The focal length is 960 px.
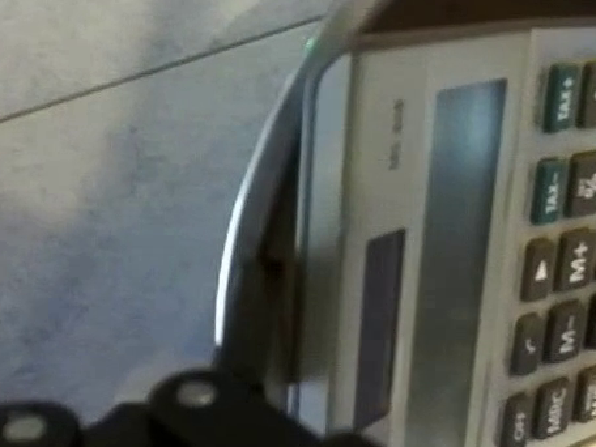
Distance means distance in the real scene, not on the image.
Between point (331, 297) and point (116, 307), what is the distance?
8.8cm

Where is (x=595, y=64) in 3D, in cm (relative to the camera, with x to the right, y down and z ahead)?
(6.0, -3.2, 18.7)

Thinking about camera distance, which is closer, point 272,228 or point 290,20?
point 272,228

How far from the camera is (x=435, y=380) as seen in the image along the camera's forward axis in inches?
7.54

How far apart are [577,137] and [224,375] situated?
10.5 centimetres

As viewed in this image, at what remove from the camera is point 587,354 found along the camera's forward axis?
0.223 metres

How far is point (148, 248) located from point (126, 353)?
2.8 centimetres

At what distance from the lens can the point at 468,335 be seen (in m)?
0.194

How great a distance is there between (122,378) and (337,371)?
0.290ft

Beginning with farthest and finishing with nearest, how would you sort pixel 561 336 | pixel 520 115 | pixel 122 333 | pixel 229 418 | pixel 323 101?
1. pixel 122 333
2. pixel 561 336
3. pixel 520 115
4. pixel 323 101
5. pixel 229 418

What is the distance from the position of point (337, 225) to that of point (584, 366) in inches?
3.79

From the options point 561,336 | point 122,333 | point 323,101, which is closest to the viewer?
point 323,101

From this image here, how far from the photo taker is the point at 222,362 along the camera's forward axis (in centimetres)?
12.9

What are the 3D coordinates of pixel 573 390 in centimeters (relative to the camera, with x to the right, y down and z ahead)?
(6.5, 3.9, 22.3)

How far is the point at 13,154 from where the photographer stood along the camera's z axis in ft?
0.715

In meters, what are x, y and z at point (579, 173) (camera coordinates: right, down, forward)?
(0.059, -0.010, 0.196)

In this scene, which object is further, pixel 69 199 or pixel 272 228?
pixel 69 199

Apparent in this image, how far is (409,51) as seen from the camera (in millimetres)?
156

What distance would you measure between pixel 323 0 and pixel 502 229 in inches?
2.77

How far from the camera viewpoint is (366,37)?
0.150 metres

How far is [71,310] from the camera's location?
233mm

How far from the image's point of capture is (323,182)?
154 mm

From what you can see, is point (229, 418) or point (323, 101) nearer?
point (229, 418)
